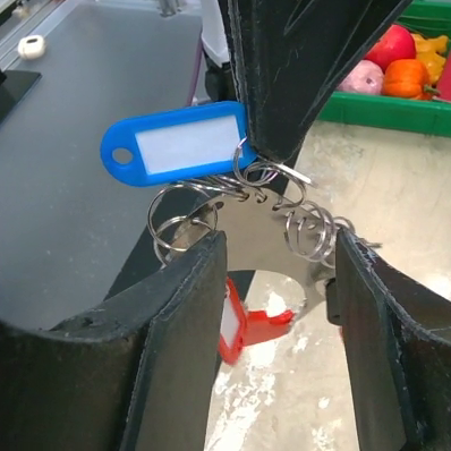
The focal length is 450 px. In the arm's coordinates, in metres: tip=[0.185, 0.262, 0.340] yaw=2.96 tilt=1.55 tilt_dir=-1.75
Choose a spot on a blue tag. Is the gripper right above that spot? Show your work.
Blue tag: at (178, 145)
Where the gripper would land: (308, 429)
Offset right in the image ≈ -0.028 m
Offset up in the image ≈ 0.013 m
Image right, in the arm's axes = (cos(yaw), sin(yaw)) = (cos(2.96), sin(2.96)) = (-0.984, 0.181)
Image up, in the arm's axes = (-sin(yaw), cos(yaw)) = (-0.181, -0.984)
Move = offset right × image right + offset up × image up = -0.028 × (-0.984, 0.181) + 0.013 × (-0.181, -0.984) = (0.025, -0.018) m
New position = tip + move = (0.185, 0.262) + (0.025, -0.018) = (0.210, 0.244) m
Length of the move = √(0.025² + (-0.018)²) = 0.031 m
Lined up (within 0.02 m)? 0.031 ≥ 0.02, so no
